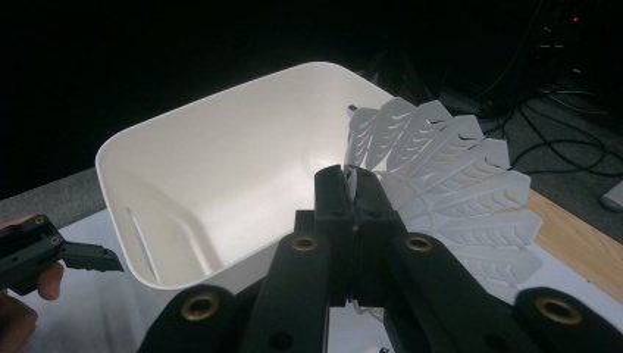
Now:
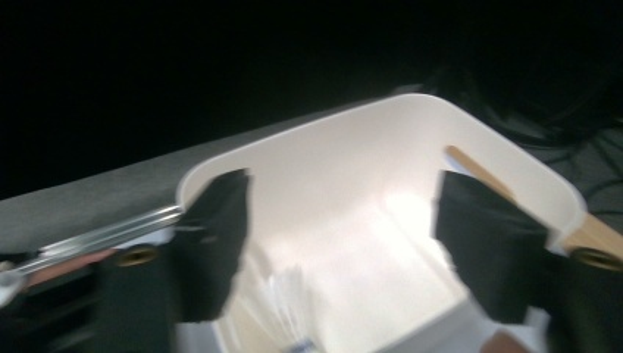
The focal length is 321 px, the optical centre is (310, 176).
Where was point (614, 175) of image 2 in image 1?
[539, 139]
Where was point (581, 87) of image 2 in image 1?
[501, 62]
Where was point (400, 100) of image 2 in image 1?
[303, 69]
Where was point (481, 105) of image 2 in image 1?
[419, 85]
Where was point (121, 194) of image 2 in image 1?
[71, 205]
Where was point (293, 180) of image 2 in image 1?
[214, 148]
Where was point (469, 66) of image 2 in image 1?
[405, 50]
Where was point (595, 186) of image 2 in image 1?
[524, 150]
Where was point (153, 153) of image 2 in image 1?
hidden
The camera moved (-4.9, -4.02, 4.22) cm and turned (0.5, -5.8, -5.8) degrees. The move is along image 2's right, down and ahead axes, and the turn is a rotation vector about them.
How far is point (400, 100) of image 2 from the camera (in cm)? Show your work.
Match in image 1: (303, 69)
Lens distortion: small
With the camera's turn undone = (303, 69) rotated by (-0.5, 5.8, 5.8) degrees = (346, 73)
Disparity in x = 346 - 400 = -54 px
Pixels from centre = 346 - 310 = 36 px
Depth = (focal length * move right - pixels from centre * move ahead) / disparity = (321 * (-4.9) - 36 * 4.22) / (-54) = (-1572.9 - 151.92) / (-54) = -1724.82 / (-54) = 31.9 cm
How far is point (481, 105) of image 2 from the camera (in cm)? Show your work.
Match in image 1: (419, 85)
Lens distortion: small
With the camera's turn undone = (419, 85) rotated by (-0.5, 5.8, 5.8) degrees = (465, 98)
Disparity in x = 465 - 481 = -16 px
Pixels from centre = 465 - 310 = 155 px
Depth = (focal length * move right - pixels from centre * move ahead) / disparity = (321 * (-4.9) - 155 * 4.22) / (-16) = (-1572.9 - 654.1) / (-16) = -2227 / (-16) = 139.2 cm
